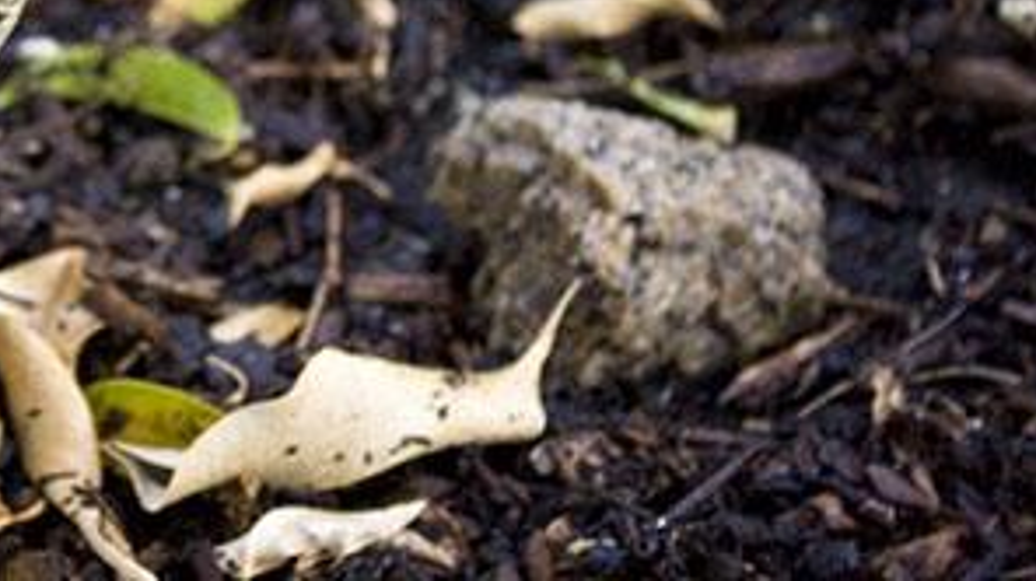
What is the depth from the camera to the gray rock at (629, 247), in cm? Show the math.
Opposite edges: (427, 193), (833, 288)
True size across the view: about 6.2 cm
Size in the image = sqrt((833 - 427)^2 + (288 - 193)^2) = 417 px
Focal length: about 4620 px
Distance from the camera = focal length * true size / size in the image = 4620 * 6.2 / 417 = 68.7 cm
